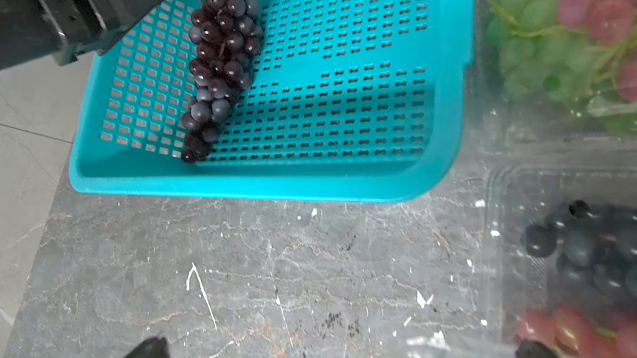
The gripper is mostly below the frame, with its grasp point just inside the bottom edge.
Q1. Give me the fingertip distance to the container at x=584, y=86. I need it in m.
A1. 0.166 metres

